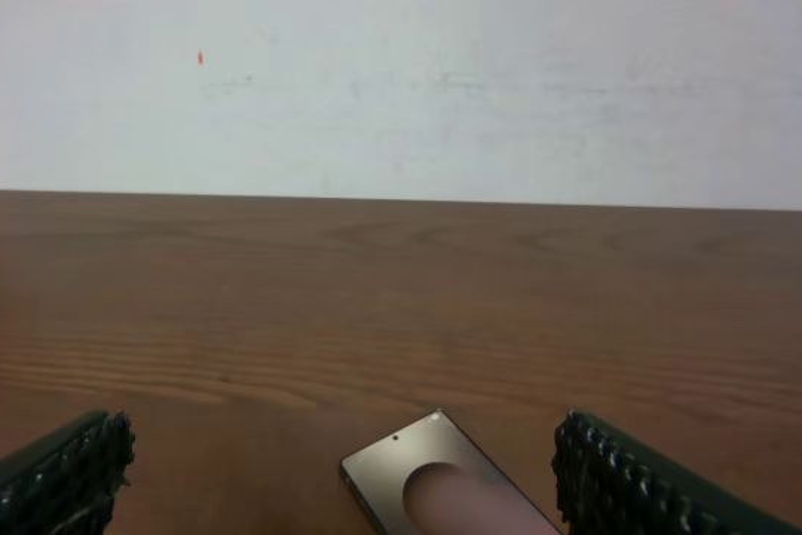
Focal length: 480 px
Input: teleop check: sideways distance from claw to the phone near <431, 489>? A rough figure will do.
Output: Around 0.05m to the right.
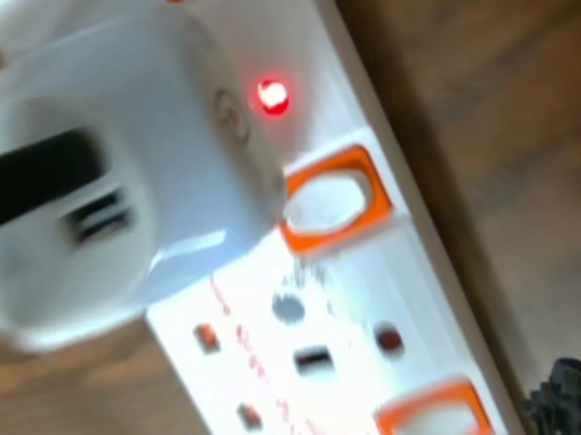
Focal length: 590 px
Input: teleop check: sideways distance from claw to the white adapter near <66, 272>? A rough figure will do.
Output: Around 0.03m to the left.
